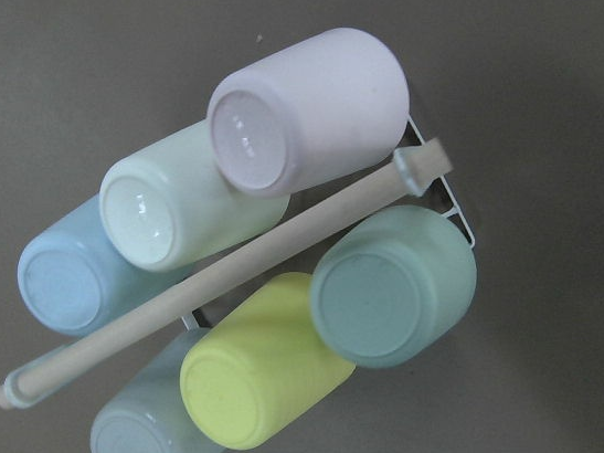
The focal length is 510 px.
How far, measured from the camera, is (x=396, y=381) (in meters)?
0.384

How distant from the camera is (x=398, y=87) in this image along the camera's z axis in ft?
0.836

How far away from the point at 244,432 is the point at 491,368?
7.92 inches

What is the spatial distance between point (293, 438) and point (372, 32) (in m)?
0.316

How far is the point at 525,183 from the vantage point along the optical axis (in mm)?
340

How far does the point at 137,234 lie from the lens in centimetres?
24.8

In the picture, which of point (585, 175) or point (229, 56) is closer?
point (585, 175)

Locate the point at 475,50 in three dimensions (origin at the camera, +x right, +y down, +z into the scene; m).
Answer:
(0.114, -0.116, 0.337)

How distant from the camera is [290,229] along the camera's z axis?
0.696 feet

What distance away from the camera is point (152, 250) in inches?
9.70

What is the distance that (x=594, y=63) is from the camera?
31.9 centimetres

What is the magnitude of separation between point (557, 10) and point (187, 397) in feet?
1.040

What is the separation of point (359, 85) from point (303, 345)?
0.129 meters

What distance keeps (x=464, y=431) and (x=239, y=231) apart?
0.239 metres

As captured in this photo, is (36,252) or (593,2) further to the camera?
(593,2)

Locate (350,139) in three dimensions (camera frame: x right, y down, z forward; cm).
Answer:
(2.2, -4.0, 23.7)

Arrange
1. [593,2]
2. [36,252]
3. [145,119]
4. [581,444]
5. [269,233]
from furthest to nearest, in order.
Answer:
1. [145,119]
2. [581,444]
3. [593,2]
4. [36,252]
5. [269,233]

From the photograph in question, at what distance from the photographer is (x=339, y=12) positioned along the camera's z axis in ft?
1.174

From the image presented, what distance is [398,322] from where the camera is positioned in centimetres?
21.5

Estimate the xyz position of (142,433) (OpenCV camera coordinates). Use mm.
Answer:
(-81, 106, 262)

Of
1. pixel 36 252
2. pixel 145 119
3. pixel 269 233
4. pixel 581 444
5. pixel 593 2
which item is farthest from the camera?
pixel 145 119

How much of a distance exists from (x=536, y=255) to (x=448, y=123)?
0.107 metres

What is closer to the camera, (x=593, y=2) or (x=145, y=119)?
(x=593, y=2)
